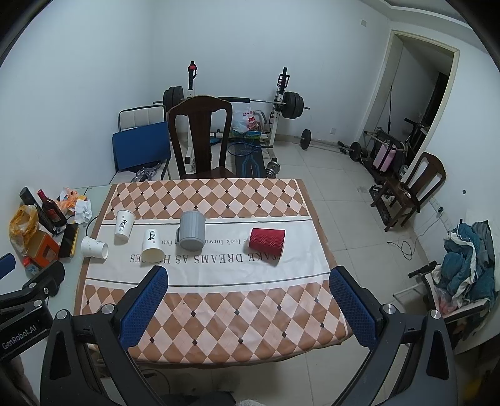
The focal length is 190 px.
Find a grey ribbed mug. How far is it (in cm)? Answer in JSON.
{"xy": [192, 230], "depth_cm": 55.9}
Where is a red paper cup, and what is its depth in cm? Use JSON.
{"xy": [268, 240], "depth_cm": 58.0}
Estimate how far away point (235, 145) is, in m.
2.061
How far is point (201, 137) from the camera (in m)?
1.190
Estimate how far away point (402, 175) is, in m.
2.080
